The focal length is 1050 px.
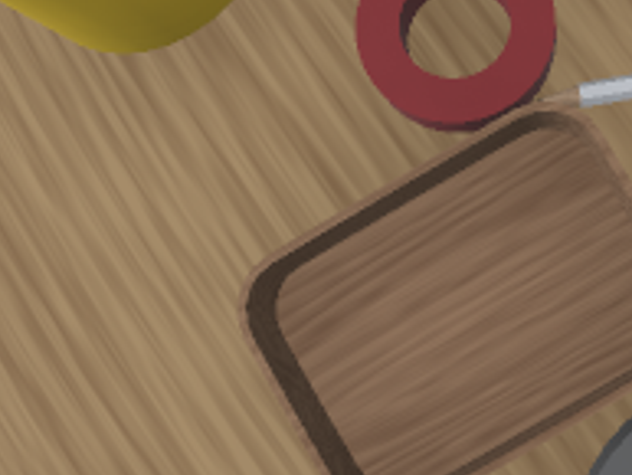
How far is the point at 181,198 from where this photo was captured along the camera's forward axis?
0.327 metres

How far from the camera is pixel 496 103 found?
0.288 metres

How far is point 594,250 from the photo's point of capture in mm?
295

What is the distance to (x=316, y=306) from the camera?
0.313 metres

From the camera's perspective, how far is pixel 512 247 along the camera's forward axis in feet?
0.986
